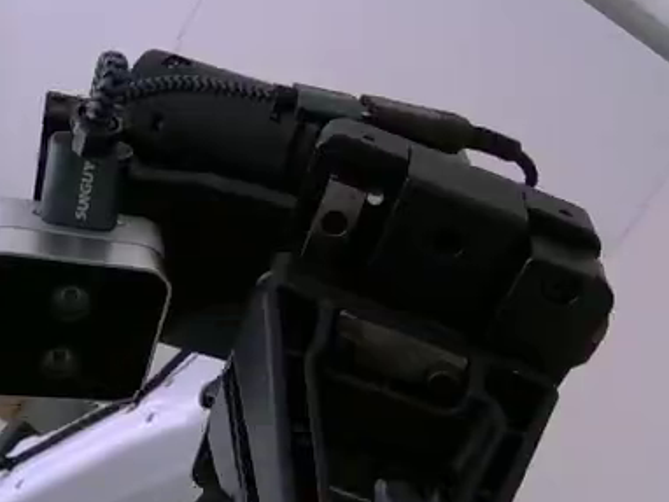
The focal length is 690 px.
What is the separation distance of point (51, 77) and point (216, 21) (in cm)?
21.2

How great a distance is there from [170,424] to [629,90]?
77.1 cm

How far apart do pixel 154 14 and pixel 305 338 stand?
775 mm

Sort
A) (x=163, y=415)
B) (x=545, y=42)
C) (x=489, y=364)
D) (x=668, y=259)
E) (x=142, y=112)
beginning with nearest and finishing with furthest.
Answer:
(x=489, y=364) → (x=142, y=112) → (x=163, y=415) → (x=668, y=259) → (x=545, y=42)

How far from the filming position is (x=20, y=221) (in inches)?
5.63

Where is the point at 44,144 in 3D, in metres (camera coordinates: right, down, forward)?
(-0.065, -0.024, 0.152)

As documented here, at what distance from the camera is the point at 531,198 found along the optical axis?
0.15 m

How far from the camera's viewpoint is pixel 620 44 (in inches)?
33.77

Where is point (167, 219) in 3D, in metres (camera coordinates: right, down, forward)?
(-0.040, -0.008, 0.165)

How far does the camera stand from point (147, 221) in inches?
6.30

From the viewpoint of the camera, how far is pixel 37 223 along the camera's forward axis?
0.14m

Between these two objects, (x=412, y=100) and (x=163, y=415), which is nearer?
(x=163, y=415)

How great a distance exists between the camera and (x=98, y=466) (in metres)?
0.31

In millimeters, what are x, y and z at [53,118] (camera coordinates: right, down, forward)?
(-65, -31, 157)

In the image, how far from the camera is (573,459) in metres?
0.73

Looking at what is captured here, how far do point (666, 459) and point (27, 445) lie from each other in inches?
21.02

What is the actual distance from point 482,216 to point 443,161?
1.8 centimetres

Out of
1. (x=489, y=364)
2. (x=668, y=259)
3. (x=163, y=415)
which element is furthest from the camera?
(x=668, y=259)

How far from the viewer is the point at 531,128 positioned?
0.87 m

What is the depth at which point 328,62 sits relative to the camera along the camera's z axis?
0.84 metres

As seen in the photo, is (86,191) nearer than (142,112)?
Yes

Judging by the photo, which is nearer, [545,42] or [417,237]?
[417,237]

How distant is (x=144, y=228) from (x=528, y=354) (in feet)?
0.29
